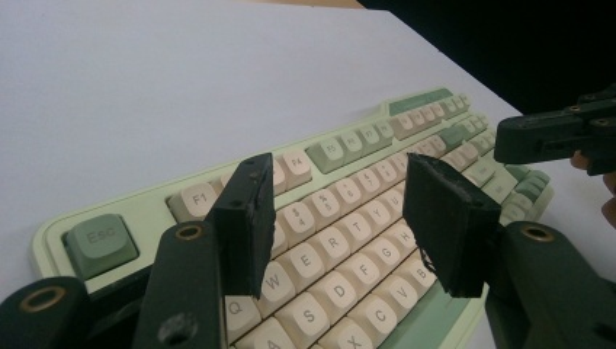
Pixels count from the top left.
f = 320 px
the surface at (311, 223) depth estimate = 152 mm.
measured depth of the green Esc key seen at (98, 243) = 108 mm.
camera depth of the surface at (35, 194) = 148 mm.
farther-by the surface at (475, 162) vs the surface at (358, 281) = 120 mm.
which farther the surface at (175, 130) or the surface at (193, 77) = The surface at (193, 77).
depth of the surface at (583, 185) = 385 mm.
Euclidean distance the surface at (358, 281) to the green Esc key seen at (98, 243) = 105 mm.
